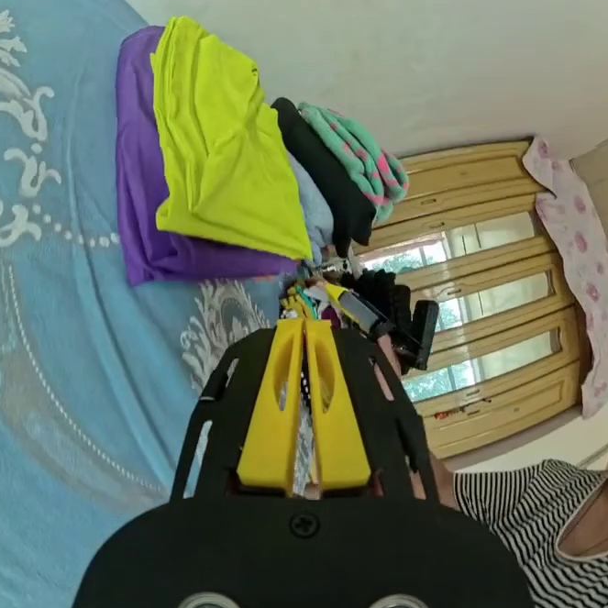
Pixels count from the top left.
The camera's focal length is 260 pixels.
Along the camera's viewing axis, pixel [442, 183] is 1234 millimetres out.
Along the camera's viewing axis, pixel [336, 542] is 38 millimetres out.
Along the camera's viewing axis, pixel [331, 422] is 73 millimetres out.
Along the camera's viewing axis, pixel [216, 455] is 61 millimetres out.
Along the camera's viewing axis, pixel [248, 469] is 59 millimetres out.
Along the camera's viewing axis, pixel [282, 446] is 66 millimetres out.
